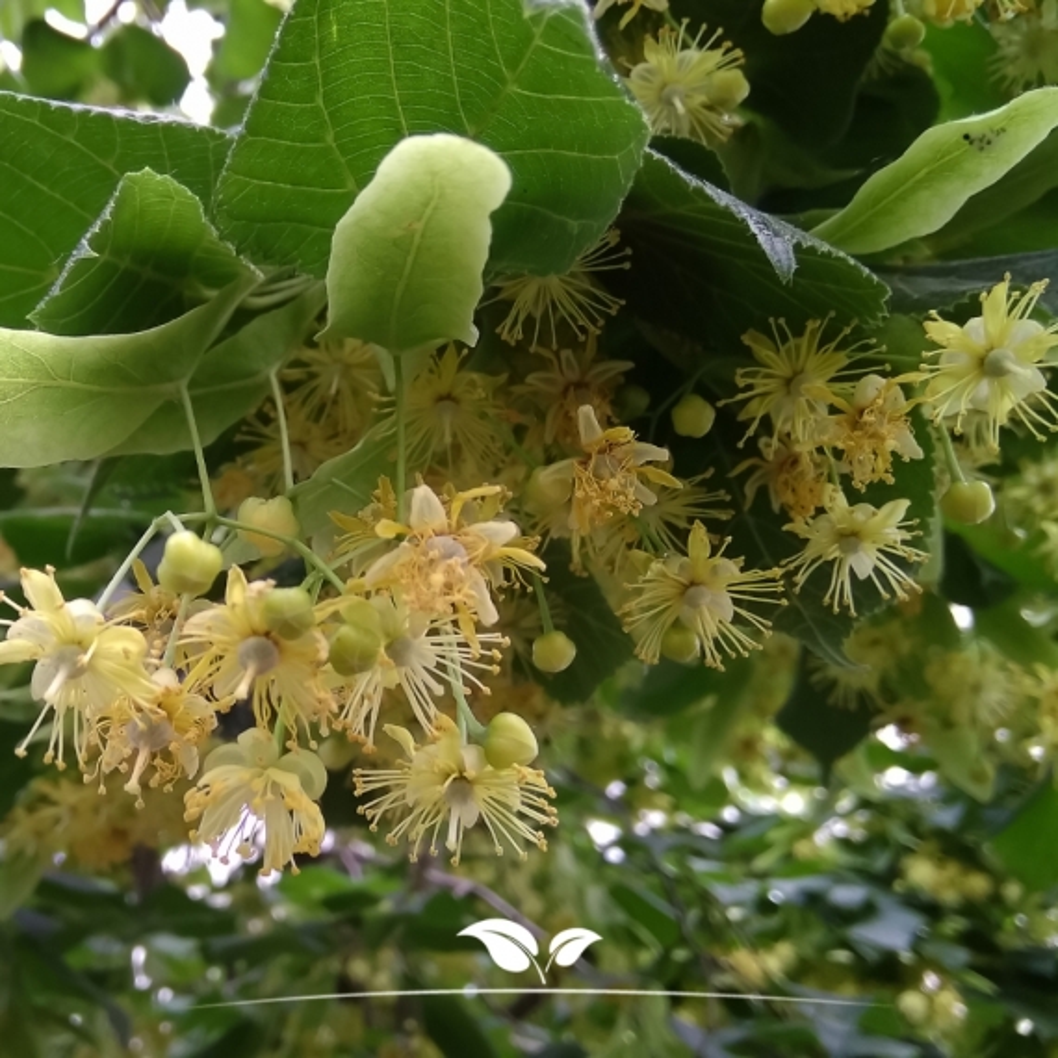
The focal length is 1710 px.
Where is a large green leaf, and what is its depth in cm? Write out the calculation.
Location: (728, 264)
Edges: (620, 227), (880, 309)
Size in pixels = √((880 - 620)² + (309 - 227)²) = 273 px
Physical size ≈ 2.3 cm
Depth = focal length × physical size / size in pixels = 1710 × 2.3 / 273 = 14.4 cm
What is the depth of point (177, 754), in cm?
12.7
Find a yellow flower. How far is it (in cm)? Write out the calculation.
Location: (455, 795)
Edges: (355, 778), (555, 813)
Size in pixels = √((555 - 355)² + (813 - 778)²) = 203 px
Physical size ≈ 1.6 cm
Depth = focal length × physical size / size in pixels = 1710 × 1.6 / 203 = 13.5 cm
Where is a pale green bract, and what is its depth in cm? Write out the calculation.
Location: (416, 245)
Edges: (372, 340), (466, 140)
Size in pixels = √((466 - 372)² + (340 - 140)²) = 221 px
Physical size ≈ 1.6 cm
Depth = focal length × physical size / size in pixels = 1710 × 1.6 / 221 = 12.4 cm
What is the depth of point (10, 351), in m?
0.130
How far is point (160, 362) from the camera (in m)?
0.140
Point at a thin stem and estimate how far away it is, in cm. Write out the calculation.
Location: (401, 437)
Edges: (399, 357), (403, 520)
Size in pixels = √((403 - 399)² + (520 - 357)²) = 163 px
Physical size ≈ 1.3 cm
Depth = focal length × physical size / size in pixels = 1710 × 1.3 / 163 = 13.6 cm
